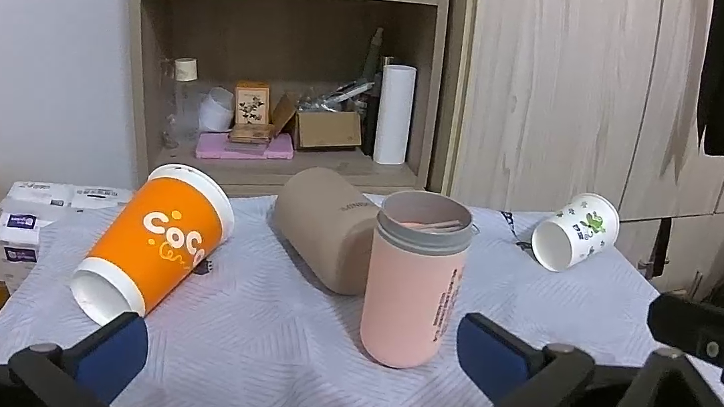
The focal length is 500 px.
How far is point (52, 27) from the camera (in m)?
1.013
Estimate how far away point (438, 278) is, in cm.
28.8
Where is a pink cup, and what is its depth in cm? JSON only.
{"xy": [422, 233], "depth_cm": 27.8}
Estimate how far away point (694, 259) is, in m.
0.949
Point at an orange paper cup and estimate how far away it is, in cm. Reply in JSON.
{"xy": [181, 215], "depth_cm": 38.4}
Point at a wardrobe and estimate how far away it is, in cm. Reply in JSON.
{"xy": [571, 85], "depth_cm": 72.1}
